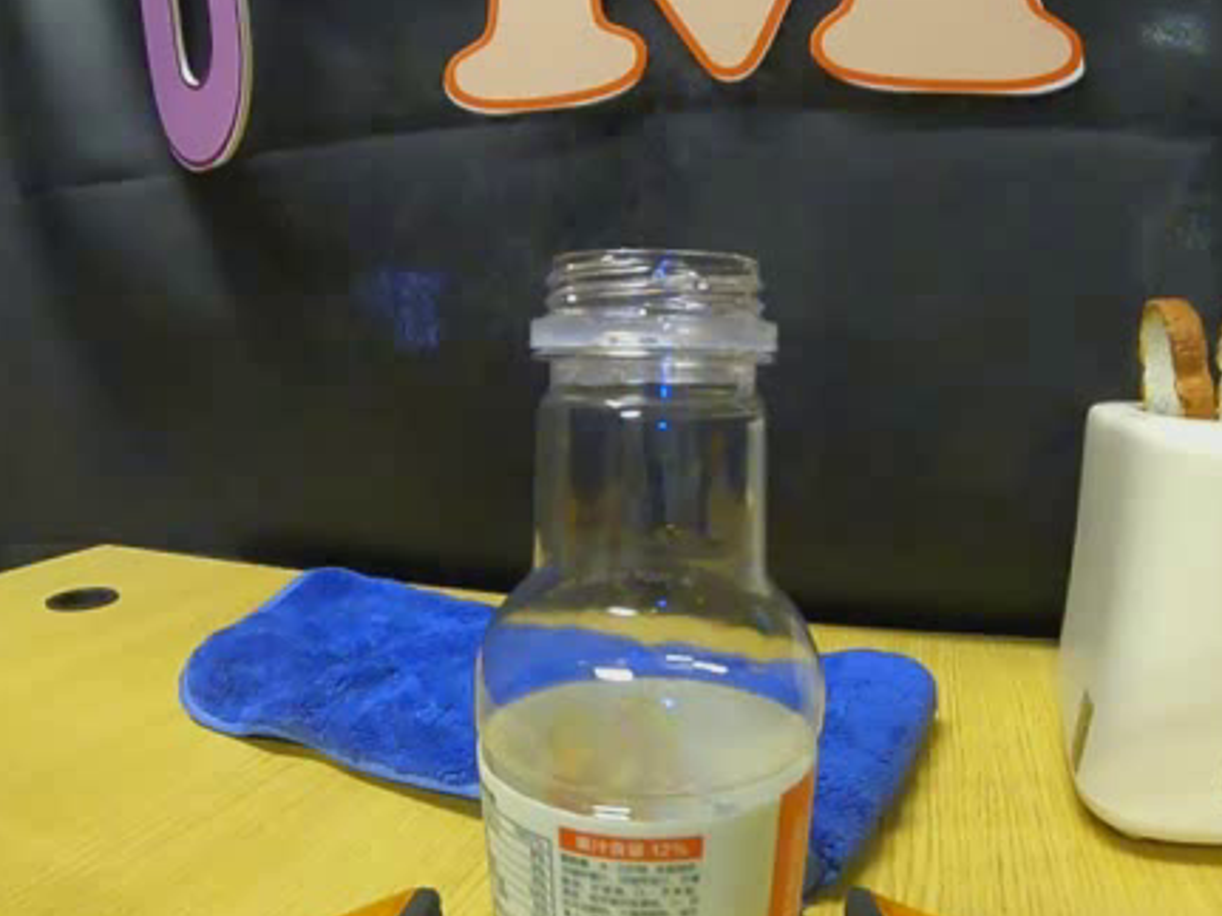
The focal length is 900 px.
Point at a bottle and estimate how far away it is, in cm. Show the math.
Pixel: (647, 650)
Edges: (477, 694), (820, 694)
Size in pixels = 820 - 477 = 343 px
True size ~ 5.5 cm
Distance = focal length * true size / size in pixels = 900 * 5.5 / 343 = 14.4 cm
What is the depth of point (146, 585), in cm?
64.4
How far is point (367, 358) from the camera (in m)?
0.589
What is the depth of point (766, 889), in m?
0.142
